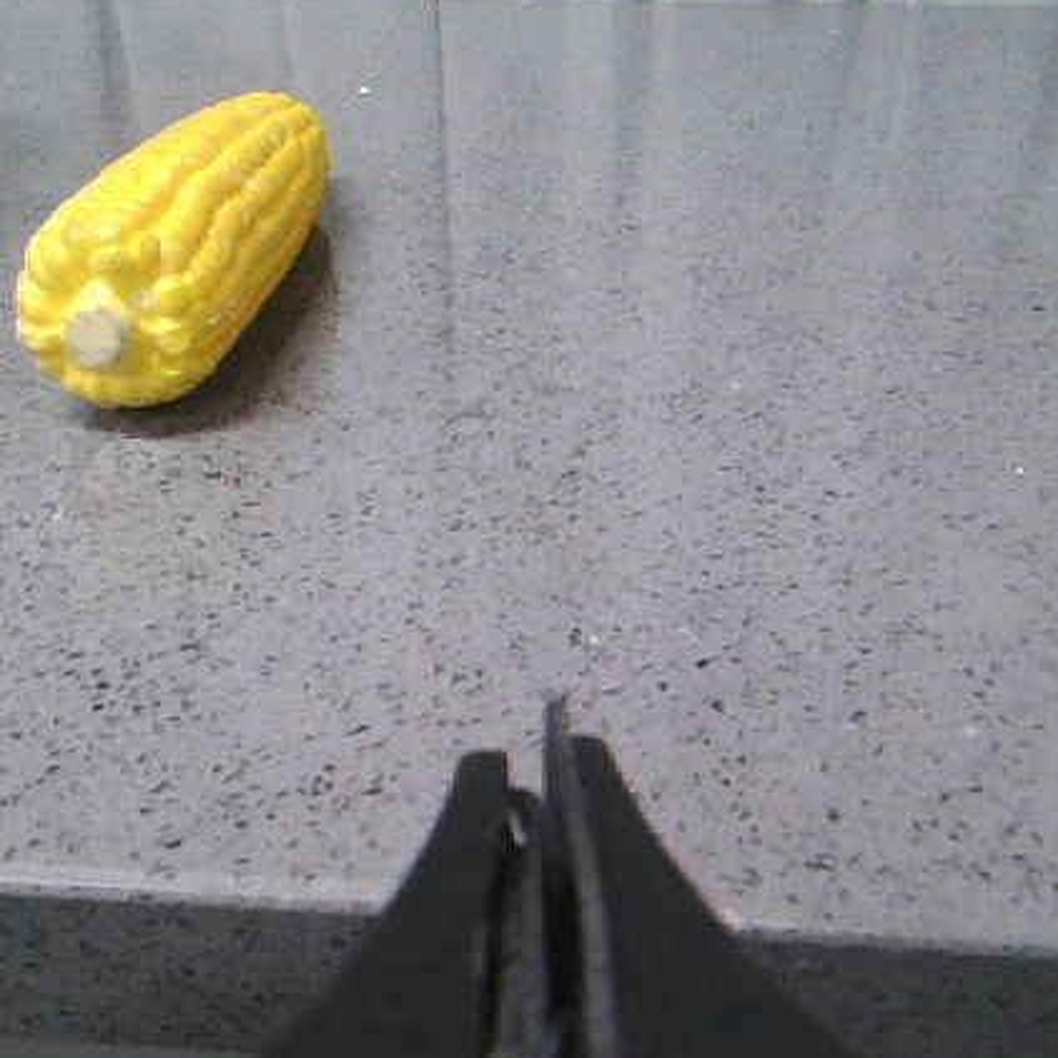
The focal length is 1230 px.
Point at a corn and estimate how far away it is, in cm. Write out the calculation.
Location: (176, 246)
Endpoints: (102, 172), (259, 311)
Span in the image = sqrt((259 - 102)^2 + (311 - 172)^2) = 210 px
True span ≈ 4.9 cm
Distance from the camera = focal length * true span / span in the image = 1230 * 4.9 / 210 = 28.7 cm
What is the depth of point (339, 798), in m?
0.193
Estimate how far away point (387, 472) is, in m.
0.275
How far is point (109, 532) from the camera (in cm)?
25.5
